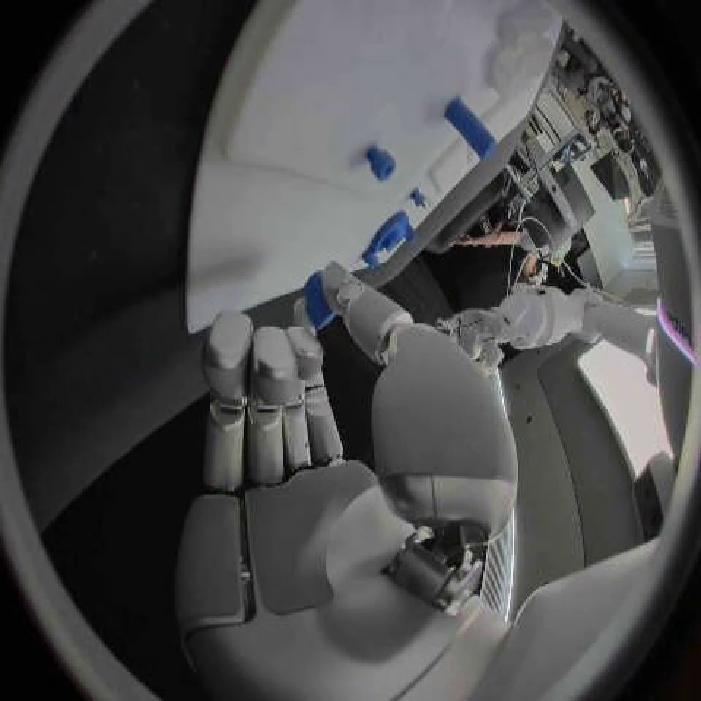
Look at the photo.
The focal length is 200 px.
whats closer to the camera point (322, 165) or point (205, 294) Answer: Point (322, 165).
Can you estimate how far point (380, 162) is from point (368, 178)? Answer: About 3.3 cm.
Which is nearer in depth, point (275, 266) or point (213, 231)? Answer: Point (213, 231).
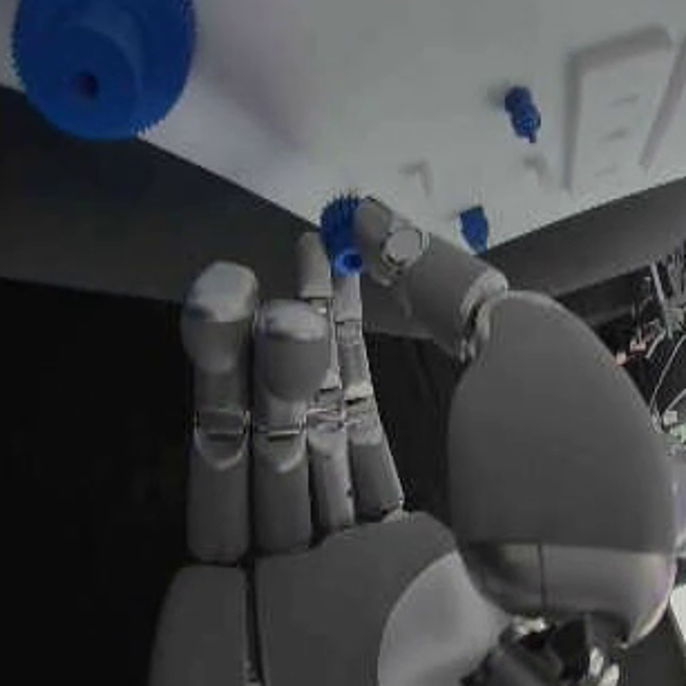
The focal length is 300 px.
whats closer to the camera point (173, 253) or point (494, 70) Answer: Point (494, 70).
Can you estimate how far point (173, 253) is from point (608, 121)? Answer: About 28.0 cm.
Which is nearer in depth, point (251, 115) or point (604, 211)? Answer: Point (251, 115).
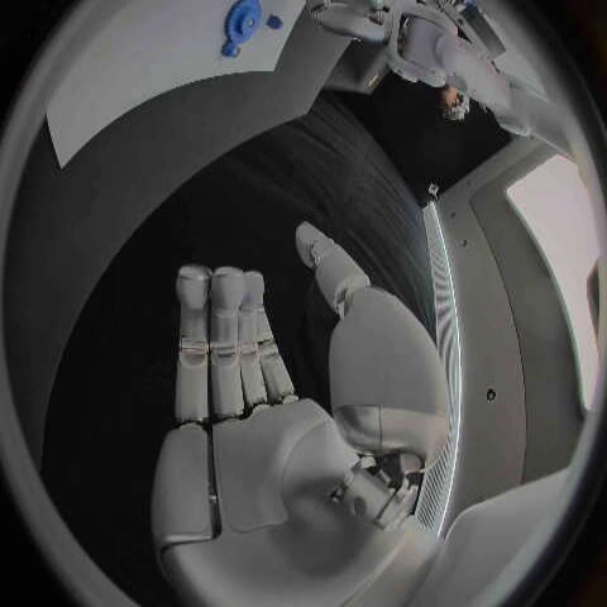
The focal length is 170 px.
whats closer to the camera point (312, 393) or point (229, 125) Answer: Point (229, 125).
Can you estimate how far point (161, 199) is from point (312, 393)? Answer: About 60.6 cm.
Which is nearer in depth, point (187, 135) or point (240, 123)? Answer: Point (187, 135).
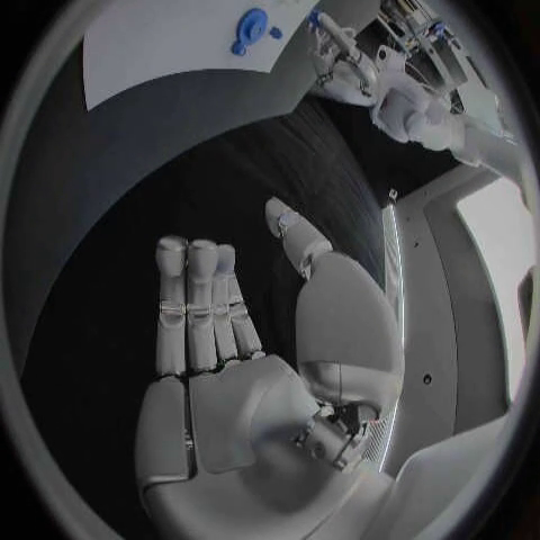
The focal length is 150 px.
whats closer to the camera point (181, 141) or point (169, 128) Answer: Point (169, 128).
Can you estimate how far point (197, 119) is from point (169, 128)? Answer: About 7.2 cm.
